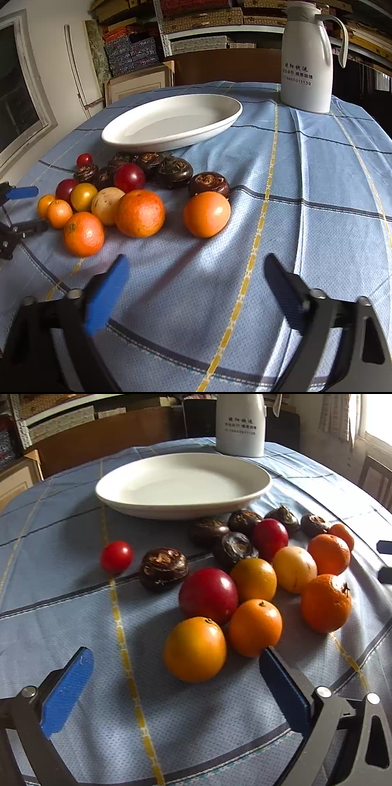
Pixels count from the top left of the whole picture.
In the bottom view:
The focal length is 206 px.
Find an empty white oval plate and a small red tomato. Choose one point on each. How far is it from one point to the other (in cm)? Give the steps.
Empty white oval plate: pixel (183, 485), depth: about 29.1 cm
Small red tomato: pixel (116, 556), depth: about 17.7 cm
Gap in the image plane: about 15.1 cm
Depth gap = 29.1 - 17.7 = 11.4 cm
Distance = sqrt(gap in the image plane^2 + depth gap^2) = sqrt(15.1^2 + 11.4^2) = 18.9 cm
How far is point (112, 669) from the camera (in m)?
0.132
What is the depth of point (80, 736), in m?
0.100
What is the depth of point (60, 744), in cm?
9.5
